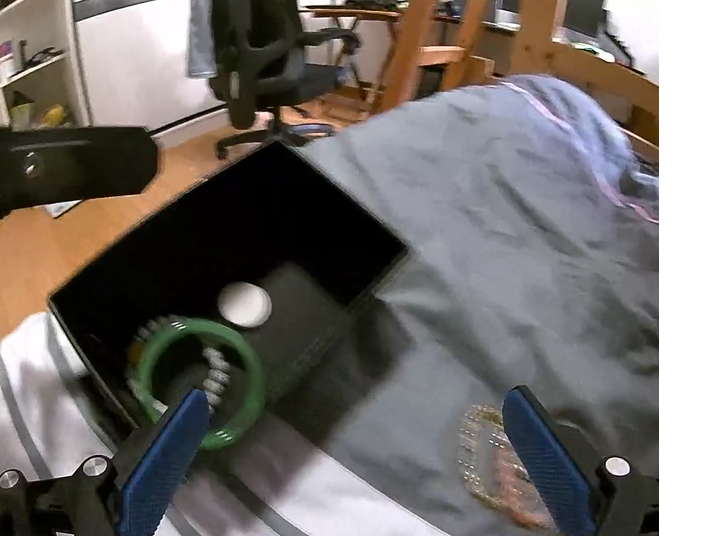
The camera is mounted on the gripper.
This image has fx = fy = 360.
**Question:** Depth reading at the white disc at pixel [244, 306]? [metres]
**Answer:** 0.231 metres

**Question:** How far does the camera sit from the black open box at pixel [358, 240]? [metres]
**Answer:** 0.226 metres

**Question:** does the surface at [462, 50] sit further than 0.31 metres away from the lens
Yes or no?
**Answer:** yes

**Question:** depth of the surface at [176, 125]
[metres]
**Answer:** 1.799 metres

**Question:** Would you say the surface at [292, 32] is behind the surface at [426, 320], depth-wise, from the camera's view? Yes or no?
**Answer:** yes

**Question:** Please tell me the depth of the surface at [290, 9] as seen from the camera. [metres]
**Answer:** 1.033 metres

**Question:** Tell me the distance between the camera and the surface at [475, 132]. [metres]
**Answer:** 0.359 metres

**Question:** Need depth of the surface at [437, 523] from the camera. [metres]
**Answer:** 0.152 metres

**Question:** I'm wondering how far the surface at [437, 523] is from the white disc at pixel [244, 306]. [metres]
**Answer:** 0.176 metres

